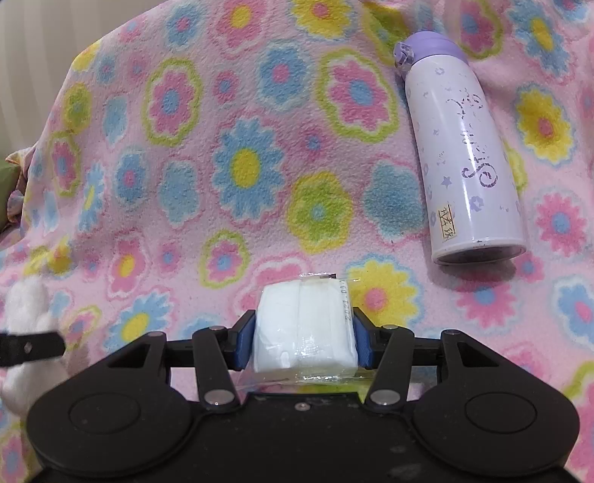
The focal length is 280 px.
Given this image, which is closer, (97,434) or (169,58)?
(97,434)

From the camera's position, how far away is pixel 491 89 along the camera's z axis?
0.562ft

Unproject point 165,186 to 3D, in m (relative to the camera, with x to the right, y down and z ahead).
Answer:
(-0.118, -0.050, 0.233)

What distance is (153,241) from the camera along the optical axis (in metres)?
0.243

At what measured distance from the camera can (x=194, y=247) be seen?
0.234 metres

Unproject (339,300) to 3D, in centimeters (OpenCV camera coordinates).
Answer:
(2.0, 2.7, 12.9)

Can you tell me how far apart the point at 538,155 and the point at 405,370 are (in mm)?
213

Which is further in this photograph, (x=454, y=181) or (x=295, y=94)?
(x=295, y=94)

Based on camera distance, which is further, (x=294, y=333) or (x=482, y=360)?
(x=294, y=333)

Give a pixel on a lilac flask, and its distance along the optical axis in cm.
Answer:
[464, 148], 14.5 cm

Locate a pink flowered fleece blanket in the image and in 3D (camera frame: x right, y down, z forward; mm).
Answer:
(240, 167), at (-44, -58, 216)

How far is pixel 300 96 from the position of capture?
19.3cm

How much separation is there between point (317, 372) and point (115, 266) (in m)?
0.244

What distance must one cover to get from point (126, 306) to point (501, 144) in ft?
1.043

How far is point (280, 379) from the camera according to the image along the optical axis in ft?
0.353

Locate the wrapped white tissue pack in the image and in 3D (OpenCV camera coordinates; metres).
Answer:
(304, 325), at (0.003, 0.036, 0.117)

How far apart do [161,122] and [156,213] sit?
84 millimetres

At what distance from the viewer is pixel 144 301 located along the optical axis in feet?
0.706

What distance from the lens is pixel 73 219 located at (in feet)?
0.851

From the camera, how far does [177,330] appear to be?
0.597 ft
